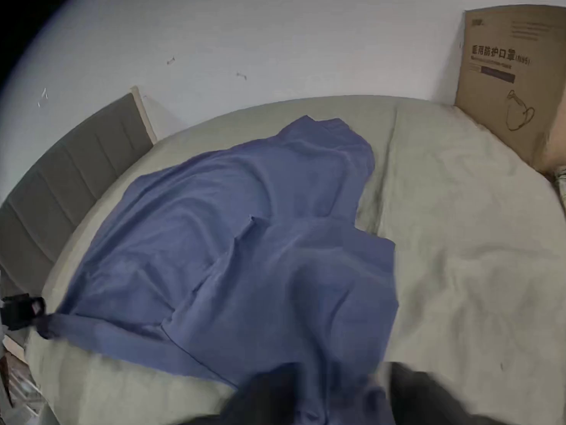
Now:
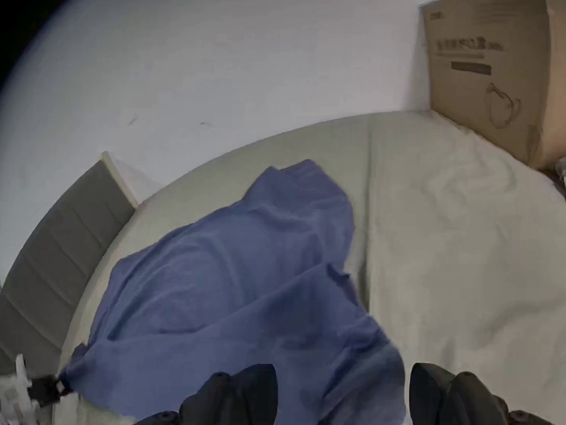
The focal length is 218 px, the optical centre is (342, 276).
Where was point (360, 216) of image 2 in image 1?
[380, 161]
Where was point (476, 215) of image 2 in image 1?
[476, 182]
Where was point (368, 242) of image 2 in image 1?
[385, 178]
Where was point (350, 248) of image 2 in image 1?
[369, 178]
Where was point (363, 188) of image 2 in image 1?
[384, 145]
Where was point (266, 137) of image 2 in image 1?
[296, 98]
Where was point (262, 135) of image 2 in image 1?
[293, 96]
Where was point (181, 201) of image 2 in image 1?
[208, 137]
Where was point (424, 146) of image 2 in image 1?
[442, 129]
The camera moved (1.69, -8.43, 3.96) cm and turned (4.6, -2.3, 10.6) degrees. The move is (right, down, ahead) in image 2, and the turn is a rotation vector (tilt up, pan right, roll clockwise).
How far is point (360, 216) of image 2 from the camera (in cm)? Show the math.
Same point in image 1: (380, 161)
Lens distortion: too large to triangulate
Depth ≈ 28.5 cm
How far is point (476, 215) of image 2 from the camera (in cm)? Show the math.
Same point in image 1: (476, 182)
Lens distortion: too large to triangulate
Depth ≈ 25.2 cm
